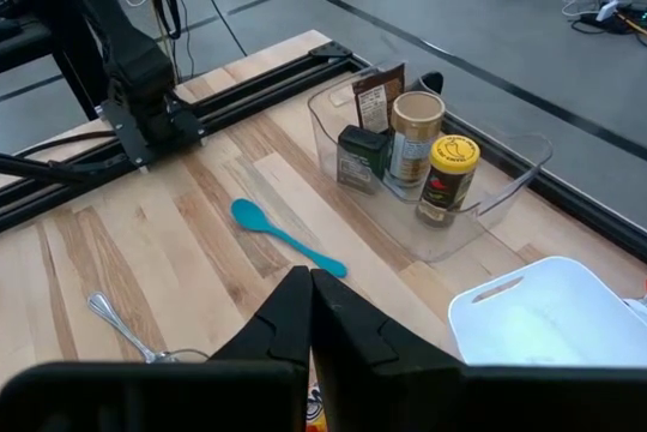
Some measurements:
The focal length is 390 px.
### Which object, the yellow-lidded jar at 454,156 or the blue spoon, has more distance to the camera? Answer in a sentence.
I'd go with the blue spoon.

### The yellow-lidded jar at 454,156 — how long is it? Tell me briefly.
Approximately 112 mm.

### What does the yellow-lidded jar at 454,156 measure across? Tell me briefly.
Looks like 44 mm.

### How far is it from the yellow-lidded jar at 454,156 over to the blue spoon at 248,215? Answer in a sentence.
They're about 259 mm apart.

